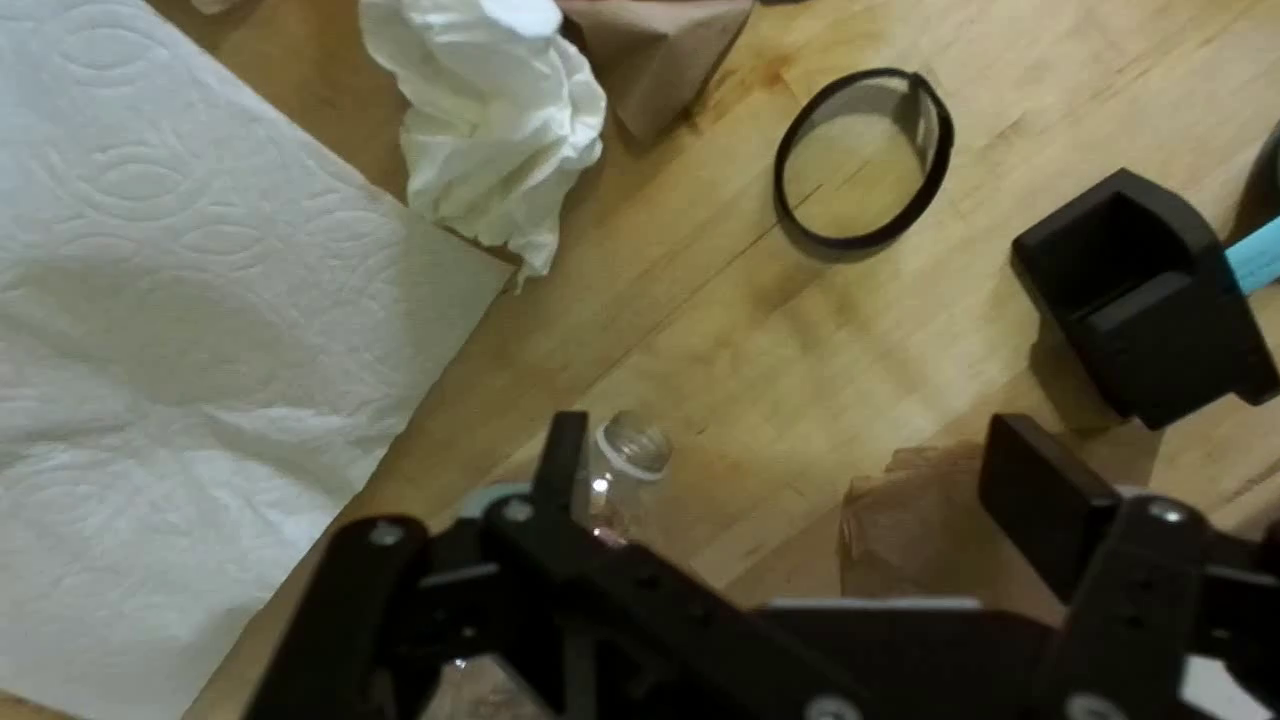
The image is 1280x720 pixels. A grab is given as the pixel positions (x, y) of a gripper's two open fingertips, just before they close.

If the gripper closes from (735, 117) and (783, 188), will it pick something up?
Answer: No

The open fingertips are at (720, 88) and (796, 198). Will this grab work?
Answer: No

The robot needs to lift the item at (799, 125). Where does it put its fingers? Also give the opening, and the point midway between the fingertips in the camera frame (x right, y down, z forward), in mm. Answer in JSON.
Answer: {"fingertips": [[794, 63], [845, 135]], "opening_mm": 30, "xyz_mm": [59, -88, 245]}

